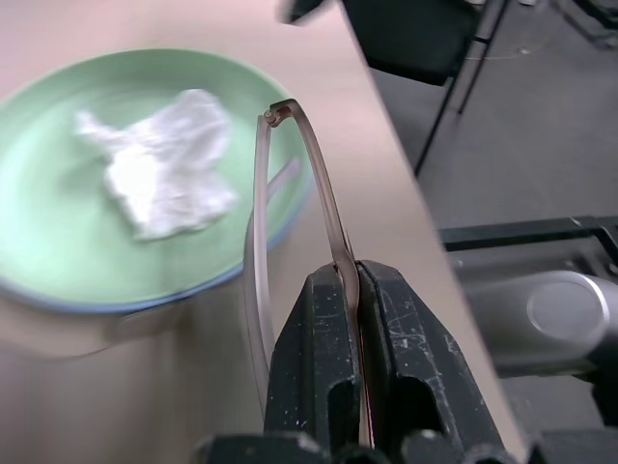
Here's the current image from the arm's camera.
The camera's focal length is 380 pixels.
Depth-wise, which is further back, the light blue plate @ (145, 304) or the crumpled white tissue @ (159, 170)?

the crumpled white tissue

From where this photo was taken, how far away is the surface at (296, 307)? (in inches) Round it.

3 in

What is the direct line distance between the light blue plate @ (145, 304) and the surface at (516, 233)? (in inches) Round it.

35 in

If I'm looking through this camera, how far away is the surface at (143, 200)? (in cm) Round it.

20 cm

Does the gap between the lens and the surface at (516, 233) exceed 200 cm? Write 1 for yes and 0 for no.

0

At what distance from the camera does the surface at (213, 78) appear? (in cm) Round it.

24 cm

